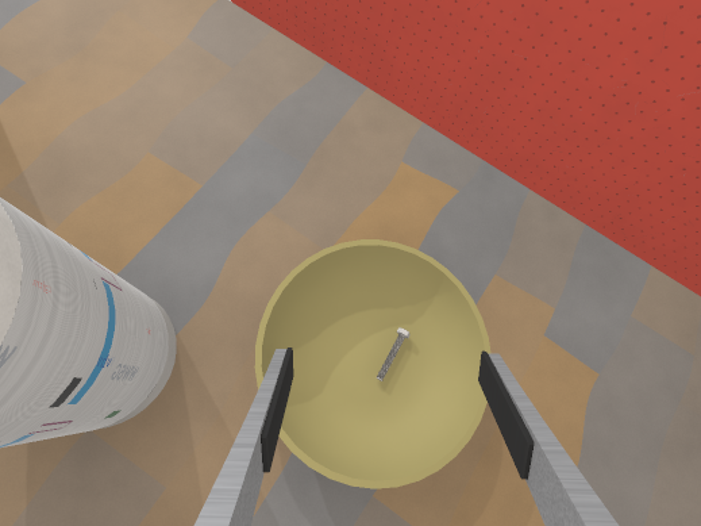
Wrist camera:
what depth is the bowl at (349, 353) at
Give it in inches. Leave out the unit.
8.7
For the bolt at (393, 352) and the bottle at (20, 326), whose distance to the camera is larger?
bolt
What depth would a depth sensor at the camera report for point (612, 248)? Give it in inches. Leave out the unit.
10.5
depth check: point (422, 496) vs point (24, 290), which is farther
point (422, 496)
Let me know the depth of point (180, 467). Give it in inches. Leave out the unit.
7.9
